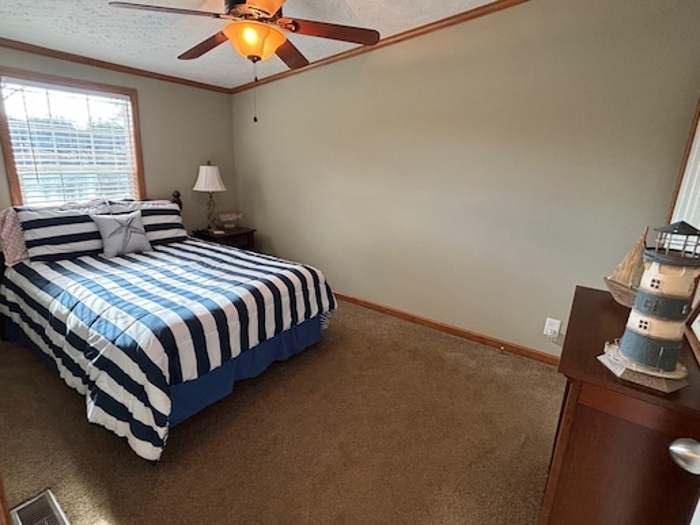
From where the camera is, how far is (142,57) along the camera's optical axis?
2754mm

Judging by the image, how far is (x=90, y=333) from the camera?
5.35 ft

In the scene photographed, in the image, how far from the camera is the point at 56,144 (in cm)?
270

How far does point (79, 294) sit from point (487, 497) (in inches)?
90.4

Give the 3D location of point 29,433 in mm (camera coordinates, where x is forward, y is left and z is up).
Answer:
(1679, 1650, -870)

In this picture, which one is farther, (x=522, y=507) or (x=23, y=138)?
(x=23, y=138)

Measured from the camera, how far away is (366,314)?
127 inches

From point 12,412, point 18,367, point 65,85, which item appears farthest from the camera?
point 65,85

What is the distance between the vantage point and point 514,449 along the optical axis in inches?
71.3

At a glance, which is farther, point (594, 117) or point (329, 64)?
point (329, 64)

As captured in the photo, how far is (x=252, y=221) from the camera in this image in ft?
13.5

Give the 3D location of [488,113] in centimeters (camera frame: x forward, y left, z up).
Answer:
(239, -94, 103)

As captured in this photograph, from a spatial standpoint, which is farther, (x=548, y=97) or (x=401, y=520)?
(x=548, y=97)

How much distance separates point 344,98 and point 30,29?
2.34 meters

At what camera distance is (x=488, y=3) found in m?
2.18

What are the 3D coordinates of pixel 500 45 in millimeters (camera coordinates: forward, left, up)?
(2255, -974, 1425)

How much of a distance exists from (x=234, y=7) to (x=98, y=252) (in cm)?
218

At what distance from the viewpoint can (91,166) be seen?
294 cm

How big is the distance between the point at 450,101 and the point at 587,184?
3.47 feet

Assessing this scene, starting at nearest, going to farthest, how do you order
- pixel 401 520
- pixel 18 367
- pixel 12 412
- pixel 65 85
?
pixel 401 520
pixel 12 412
pixel 18 367
pixel 65 85

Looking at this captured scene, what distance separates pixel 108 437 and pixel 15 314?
1414mm

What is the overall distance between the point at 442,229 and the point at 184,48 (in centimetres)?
254

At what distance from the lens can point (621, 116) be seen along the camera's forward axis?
6.59ft
